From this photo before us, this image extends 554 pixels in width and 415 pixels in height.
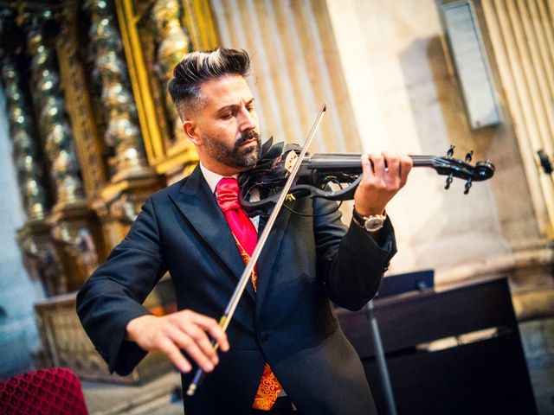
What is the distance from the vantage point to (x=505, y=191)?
3545mm

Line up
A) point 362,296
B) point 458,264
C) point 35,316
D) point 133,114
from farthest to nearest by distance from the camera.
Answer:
point 35,316 → point 133,114 → point 458,264 → point 362,296

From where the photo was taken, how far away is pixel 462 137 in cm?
358

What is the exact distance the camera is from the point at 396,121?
3.52 m

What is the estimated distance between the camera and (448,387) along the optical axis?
2.40 m

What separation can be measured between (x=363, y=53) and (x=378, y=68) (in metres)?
0.16

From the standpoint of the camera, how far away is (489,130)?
11.7ft

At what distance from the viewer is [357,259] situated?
127 cm

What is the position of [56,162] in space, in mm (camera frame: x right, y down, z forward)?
(-2637, -534, 5949)

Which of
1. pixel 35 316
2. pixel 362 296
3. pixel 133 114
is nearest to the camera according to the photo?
pixel 362 296

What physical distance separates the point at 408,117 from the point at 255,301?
8.45 ft

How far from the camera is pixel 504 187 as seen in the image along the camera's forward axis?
11.7ft

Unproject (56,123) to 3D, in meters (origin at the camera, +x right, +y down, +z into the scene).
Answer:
(-2.65, -1.02, 5.98)

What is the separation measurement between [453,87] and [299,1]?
1.27 metres

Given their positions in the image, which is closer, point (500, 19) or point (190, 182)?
point (190, 182)

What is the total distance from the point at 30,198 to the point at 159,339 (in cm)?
601

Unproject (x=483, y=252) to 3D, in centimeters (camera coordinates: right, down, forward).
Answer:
(142, 31, 343)

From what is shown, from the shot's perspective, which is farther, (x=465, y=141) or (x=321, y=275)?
(x=465, y=141)

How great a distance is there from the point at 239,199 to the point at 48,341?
5.14 metres

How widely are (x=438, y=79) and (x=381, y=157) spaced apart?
2.63m

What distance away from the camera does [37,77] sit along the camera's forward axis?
20.1ft

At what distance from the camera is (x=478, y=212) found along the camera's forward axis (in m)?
3.49

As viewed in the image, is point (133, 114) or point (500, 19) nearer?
point (500, 19)
